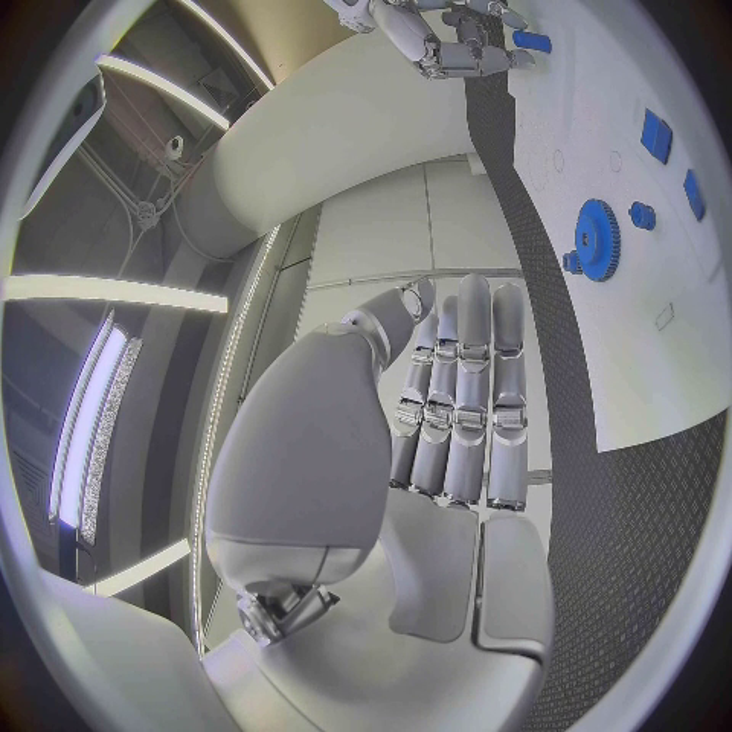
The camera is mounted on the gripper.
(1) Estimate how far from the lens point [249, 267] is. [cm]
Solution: 151.4
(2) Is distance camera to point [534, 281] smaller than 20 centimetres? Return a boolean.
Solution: false
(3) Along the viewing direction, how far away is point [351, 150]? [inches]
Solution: 39.4
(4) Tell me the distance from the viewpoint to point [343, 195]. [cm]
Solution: 146.6
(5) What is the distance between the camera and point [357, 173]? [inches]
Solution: 45.6
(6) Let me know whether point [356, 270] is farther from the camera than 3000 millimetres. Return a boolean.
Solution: false
